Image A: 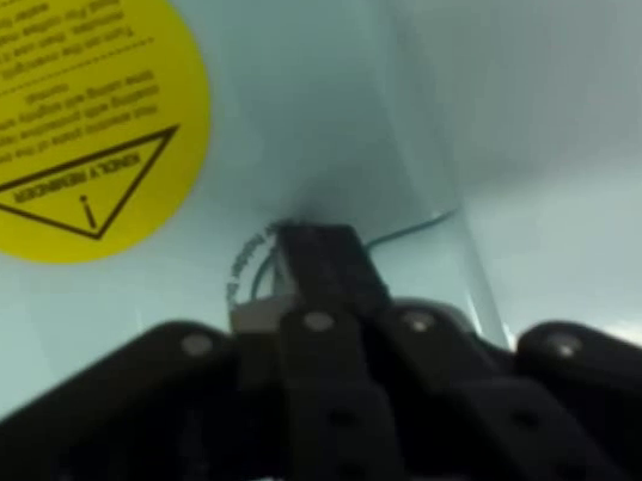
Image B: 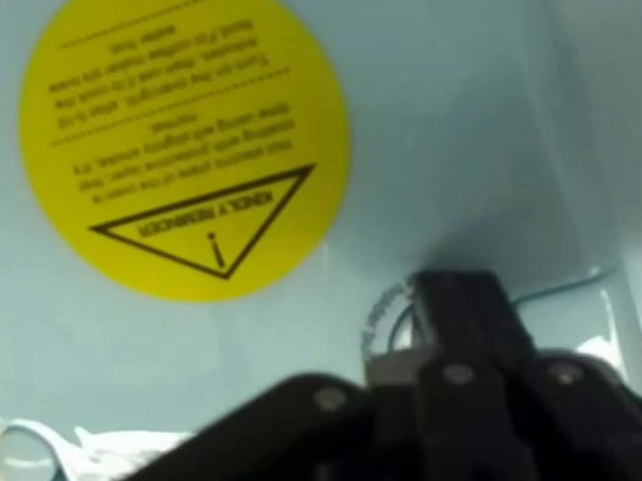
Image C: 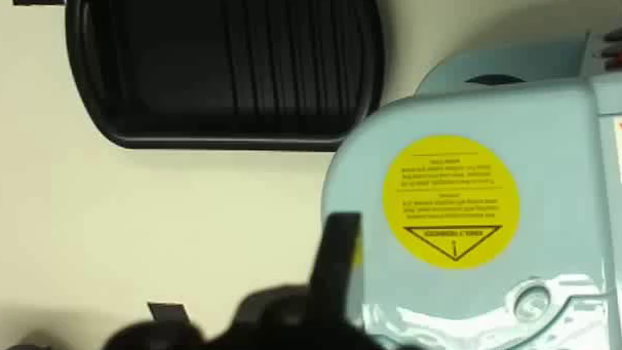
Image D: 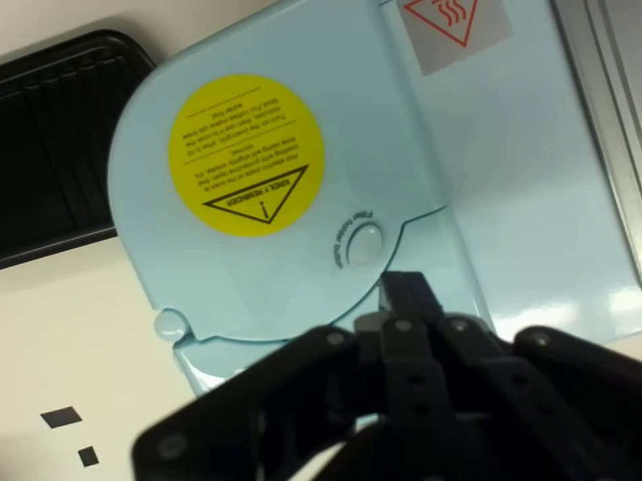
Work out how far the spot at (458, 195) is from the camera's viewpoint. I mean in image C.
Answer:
34.2 centimeters.
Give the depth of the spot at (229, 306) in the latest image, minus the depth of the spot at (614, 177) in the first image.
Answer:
2.8 centimeters.
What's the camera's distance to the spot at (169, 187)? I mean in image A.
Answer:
17.5 centimeters.
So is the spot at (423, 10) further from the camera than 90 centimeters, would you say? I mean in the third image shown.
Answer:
No.
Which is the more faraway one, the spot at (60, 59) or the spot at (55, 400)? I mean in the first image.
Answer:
The spot at (60, 59).
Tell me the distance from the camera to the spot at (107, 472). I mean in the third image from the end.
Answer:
20.1 centimeters.
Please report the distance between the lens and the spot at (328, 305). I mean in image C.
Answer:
12.4 centimeters.
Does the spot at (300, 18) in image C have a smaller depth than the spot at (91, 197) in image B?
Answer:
No.
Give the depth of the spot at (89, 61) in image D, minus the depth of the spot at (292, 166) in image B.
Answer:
22.2 centimeters.
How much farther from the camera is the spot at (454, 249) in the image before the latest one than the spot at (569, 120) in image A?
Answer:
17.0 centimeters.
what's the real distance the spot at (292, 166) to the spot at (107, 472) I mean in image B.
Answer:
8.2 centimeters.
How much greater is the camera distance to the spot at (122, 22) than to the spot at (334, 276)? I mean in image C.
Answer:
49.9 centimeters.
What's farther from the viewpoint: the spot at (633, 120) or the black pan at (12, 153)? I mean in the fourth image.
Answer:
The black pan at (12, 153).
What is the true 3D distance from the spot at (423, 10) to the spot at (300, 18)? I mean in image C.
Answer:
9.6 centimeters.
